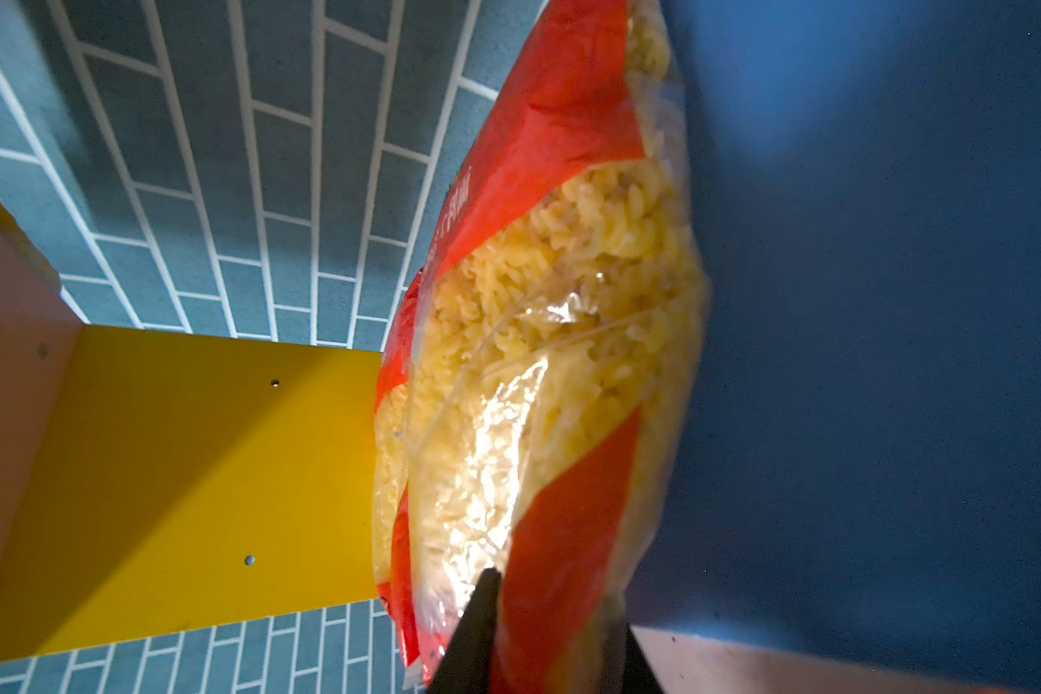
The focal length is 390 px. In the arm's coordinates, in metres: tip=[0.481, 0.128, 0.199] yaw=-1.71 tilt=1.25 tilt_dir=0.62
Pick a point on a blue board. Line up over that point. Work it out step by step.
Blue board: pixel (870, 531)
Spot straight below the gripper: (655, 570)
Offset right in the picture ≈ 0.055 m
Offset up in the picture ≈ 0.014 m
Picture right, in the arm's axes = (cos(yaw), sin(yaw)) = (cos(-1.71), sin(-1.71)) = (-0.139, -0.990)
Picture up, in the arm's axes = (-sin(yaw), cos(yaw)) = (0.990, -0.139)
Move = offset right × picture right + offset up × picture up = 0.055 × (-0.139, -0.990) + 0.014 × (0.990, -0.139) = (0.006, -0.056) m
New position = tip + move = (0.481, 0.128) + (0.006, -0.056) = (0.487, 0.072) m
Length of the move = √(0.006² + (-0.056)²) = 0.056 m
Lined up before moving (within 0.02 m)? 0.056 ≥ 0.02, so no
